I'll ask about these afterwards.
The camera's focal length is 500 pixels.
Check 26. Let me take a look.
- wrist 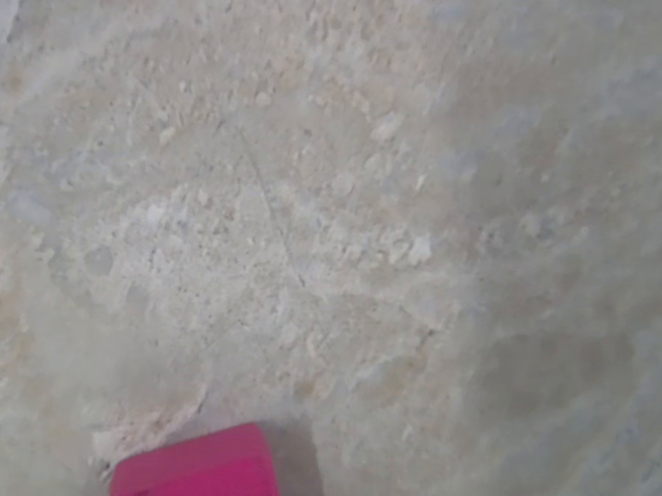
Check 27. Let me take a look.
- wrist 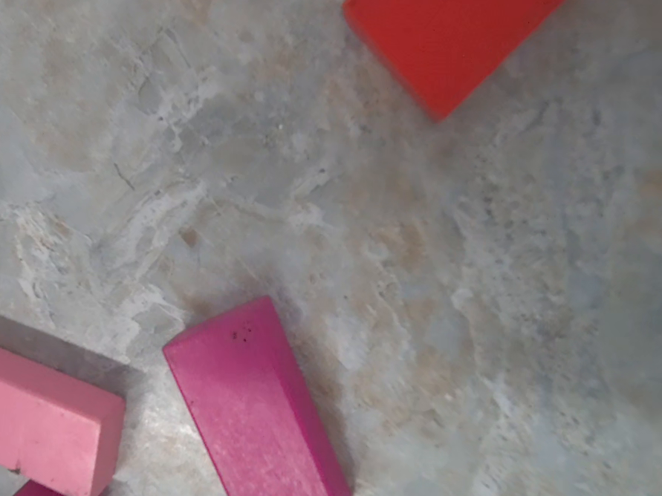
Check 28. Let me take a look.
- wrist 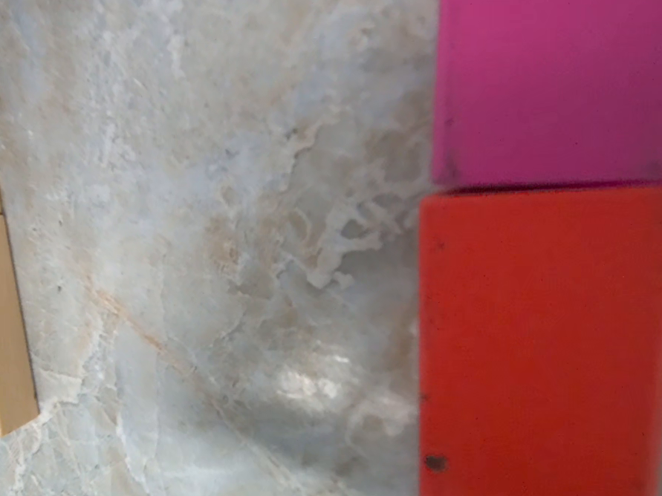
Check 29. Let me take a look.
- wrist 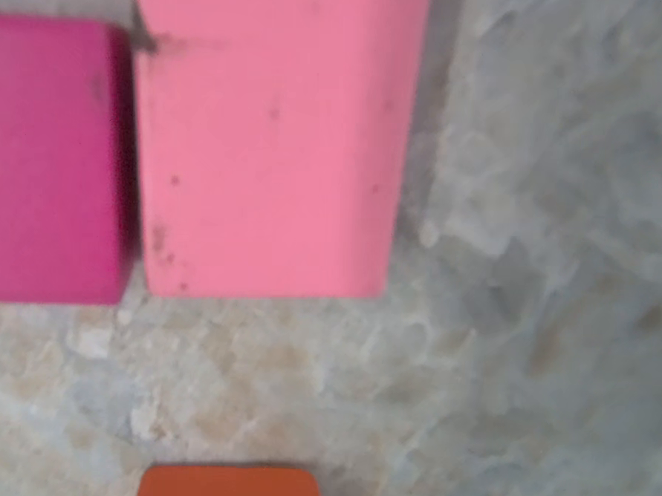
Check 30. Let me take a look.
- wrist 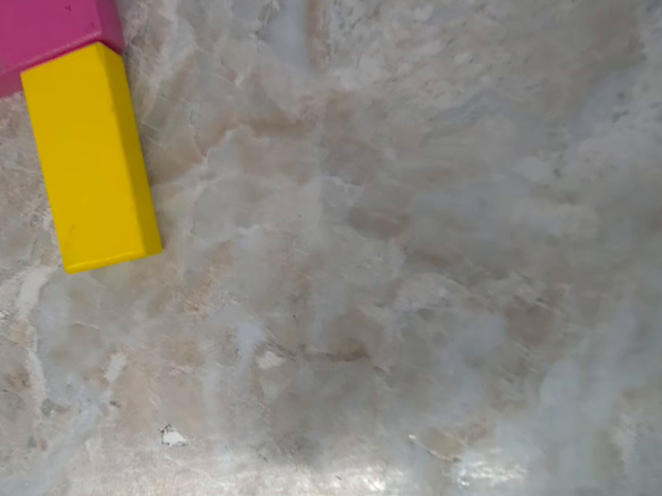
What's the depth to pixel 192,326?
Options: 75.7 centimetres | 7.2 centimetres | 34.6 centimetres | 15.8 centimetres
15.8 centimetres
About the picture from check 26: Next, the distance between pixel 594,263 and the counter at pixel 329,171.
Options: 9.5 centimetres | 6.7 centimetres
6.7 centimetres
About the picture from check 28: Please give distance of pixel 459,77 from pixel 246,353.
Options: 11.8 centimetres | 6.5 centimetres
6.5 centimetres
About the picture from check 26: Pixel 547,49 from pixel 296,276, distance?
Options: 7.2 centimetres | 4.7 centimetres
7.2 centimetres
